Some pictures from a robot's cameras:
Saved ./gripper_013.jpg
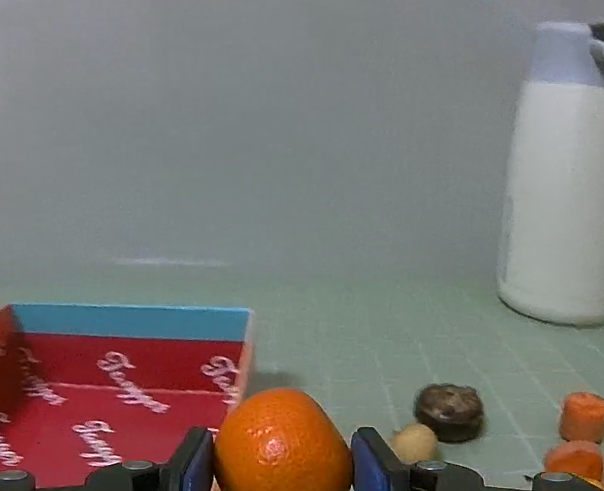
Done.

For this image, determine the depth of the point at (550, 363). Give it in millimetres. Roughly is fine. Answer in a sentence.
The point at (550, 363) appears at a camera distance of 399 millimetres.
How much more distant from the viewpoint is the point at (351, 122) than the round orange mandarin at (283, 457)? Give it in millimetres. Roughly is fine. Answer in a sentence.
The point at (351, 122) is farther from the camera than the round orange mandarin at (283, 457) by 442 millimetres.
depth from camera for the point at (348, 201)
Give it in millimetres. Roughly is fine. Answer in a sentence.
From where the picture was taken, the point at (348, 201) is about 584 millimetres away.
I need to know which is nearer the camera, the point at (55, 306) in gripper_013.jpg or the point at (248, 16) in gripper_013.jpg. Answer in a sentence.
For the point at (55, 306) in gripper_013.jpg versus the point at (248, 16) in gripper_013.jpg, closer to the camera is the point at (55, 306) in gripper_013.jpg.
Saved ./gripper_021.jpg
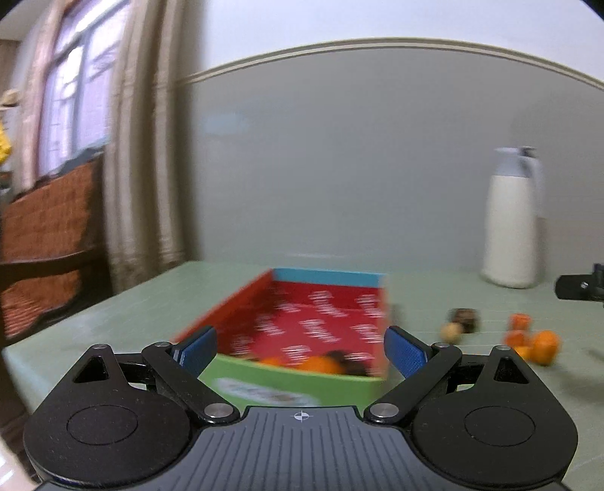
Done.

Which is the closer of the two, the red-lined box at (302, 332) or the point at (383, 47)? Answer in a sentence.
Of the red-lined box at (302, 332) and the point at (383, 47), the lower depth value goes to the red-lined box at (302, 332).
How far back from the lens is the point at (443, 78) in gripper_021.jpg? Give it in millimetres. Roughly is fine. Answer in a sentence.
The camera is separated from the point at (443, 78) in gripper_021.jpg by 488 millimetres.
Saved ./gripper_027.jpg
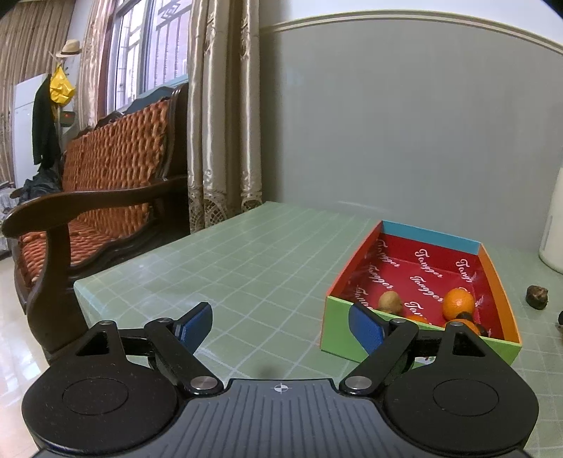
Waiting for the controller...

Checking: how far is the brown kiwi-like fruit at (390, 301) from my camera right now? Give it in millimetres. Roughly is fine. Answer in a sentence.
Along the camera's viewing axis, the brown kiwi-like fruit at (390, 301) is 242 millimetres out.
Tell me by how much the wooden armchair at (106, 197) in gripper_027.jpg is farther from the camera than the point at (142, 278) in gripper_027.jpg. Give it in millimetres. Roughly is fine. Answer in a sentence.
Behind the point at (142, 278) in gripper_027.jpg, at a greater camera distance, sits the wooden armchair at (106, 197) in gripper_027.jpg, by 219 millimetres.
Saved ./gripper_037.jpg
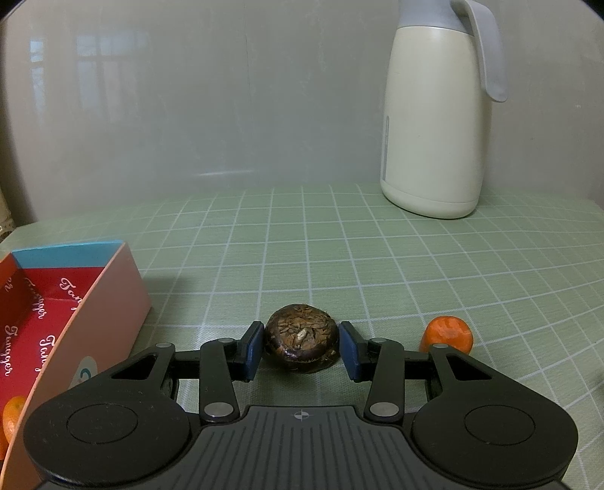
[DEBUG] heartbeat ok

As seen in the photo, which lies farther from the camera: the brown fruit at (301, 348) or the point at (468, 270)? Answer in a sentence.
Ranking the brown fruit at (301, 348) and the point at (468, 270) by depth, the farther comes out as the point at (468, 270).
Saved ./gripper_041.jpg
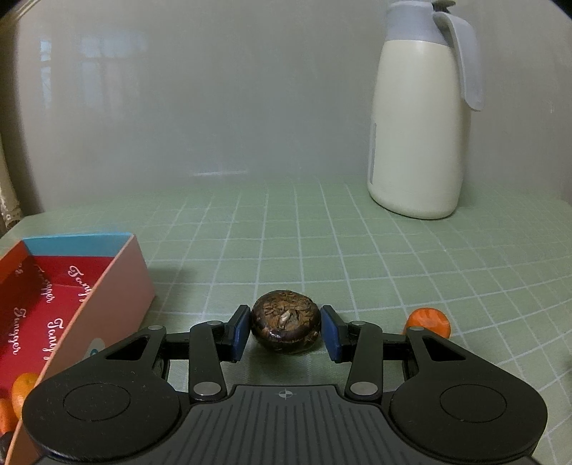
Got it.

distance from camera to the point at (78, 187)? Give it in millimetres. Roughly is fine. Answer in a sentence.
The distance from the camera to the point at (78, 187) is 419 millimetres.
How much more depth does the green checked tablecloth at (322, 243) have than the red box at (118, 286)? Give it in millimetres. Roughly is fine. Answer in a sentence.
How much farther the green checked tablecloth at (322, 243) is than the red box at (118, 286) from the camera: 113 millimetres.
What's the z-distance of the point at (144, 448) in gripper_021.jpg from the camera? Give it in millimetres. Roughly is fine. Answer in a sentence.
The point at (144, 448) in gripper_021.jpg is at a depth of 42 millimetres.
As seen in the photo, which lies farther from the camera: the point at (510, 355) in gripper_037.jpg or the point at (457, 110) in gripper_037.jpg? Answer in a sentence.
Between the point at (510, 355) in gripper_037.jpg and the point at (457, 110) in gripper_037.jpg, the object deeper in the scene is the point at (457, 110) in gripper_037.jpg.
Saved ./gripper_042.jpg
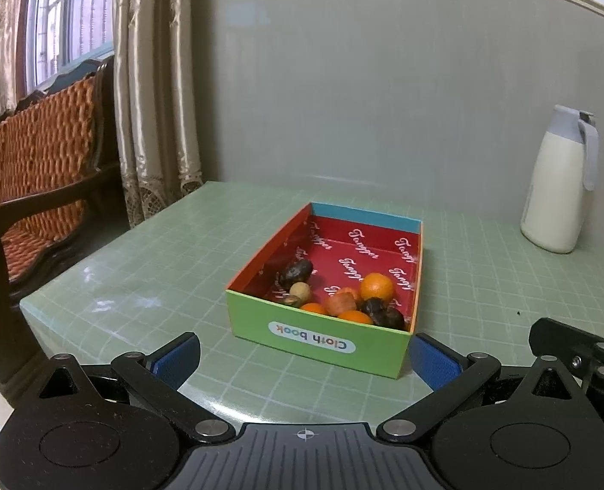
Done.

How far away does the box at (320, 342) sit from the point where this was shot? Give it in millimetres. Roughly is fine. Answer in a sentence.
Measured from the camera, the box at (320, 342) is 265 millimetres away.
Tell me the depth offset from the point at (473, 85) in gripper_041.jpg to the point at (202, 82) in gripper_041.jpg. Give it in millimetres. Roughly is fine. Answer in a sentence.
From the camera, the point at (202, 82) in gripper_041.jpg is more distant than the point at (473, 85) in gripper_041.jpg by 166 millimetres.
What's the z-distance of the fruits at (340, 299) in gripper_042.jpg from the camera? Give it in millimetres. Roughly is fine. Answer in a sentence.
The fruits at (340, 299) in gripper_042.jpg lies at roughly 305 millimetres from the camera.
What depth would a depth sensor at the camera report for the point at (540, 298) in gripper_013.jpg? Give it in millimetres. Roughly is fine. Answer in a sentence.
The point at (540, 298) in gripper_013.jpg sits 474 millimetres from the camera.
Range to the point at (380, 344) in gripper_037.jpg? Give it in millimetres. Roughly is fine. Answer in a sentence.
From where the picture was taken, the point at (380, 344) in gripper_037.jpg is about 98 millimetres away.
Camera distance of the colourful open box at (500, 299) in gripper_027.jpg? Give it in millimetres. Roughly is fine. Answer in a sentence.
The camera is separated from the colourful open box at (500, 299) in gripper_027.jpg by 190 millimetres.
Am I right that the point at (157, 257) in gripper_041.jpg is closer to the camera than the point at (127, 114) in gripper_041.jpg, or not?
Yes.
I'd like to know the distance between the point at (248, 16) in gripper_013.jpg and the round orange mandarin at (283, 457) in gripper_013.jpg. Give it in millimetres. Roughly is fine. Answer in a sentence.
The Euclidean distance from the point at (248, 16) in gripper_013.jpg to the round orange mandarin at (283, 457) in gripper_013.jpg measures 511 millimetres.
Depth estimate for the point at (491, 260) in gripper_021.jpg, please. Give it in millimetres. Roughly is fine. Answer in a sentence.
The point at (491, 260) in gripper_021.jpg sits 462 millimetres from the camera.
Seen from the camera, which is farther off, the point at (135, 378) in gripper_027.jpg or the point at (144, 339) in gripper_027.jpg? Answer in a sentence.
Of the two, the point at (135, 378) in gripper_027.jpg and the point at (144, 339) in gripper_027.jpg, the farther is the point at (144, 339) in gripper_027.jpg.
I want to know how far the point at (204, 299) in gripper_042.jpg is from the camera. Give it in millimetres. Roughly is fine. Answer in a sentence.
Looking through the camera, the point at (204, 299) in gripper_042.jpg is about 359 millimetres away.
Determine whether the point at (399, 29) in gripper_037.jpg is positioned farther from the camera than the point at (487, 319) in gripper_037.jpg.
Yes.
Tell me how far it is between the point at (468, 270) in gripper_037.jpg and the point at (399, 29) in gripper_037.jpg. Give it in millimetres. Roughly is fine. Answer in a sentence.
The estimated distance from the point at (399, 29) in gripper_037.jpg to the point at (468, 270) in gripper_037.jpg is 258 millimetres.
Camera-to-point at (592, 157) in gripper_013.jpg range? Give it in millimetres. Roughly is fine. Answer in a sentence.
The range from the camera to the point at (592, 157) in gripper_013.jpg is 429 millimetres.
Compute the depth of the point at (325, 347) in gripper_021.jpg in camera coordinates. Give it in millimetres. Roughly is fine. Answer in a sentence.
The point at (325, 347) in gripper_021.jpg is at a depth of 311 millimetres.
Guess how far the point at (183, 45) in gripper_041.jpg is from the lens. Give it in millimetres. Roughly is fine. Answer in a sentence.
The depth at the point at (183, 45) in gripper_041.jpg is 295 millimetres.
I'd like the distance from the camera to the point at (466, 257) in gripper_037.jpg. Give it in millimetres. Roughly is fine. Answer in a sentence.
The camera is separated from the point at (466, 257) in gripper_037.jpg by 230 millimetres.
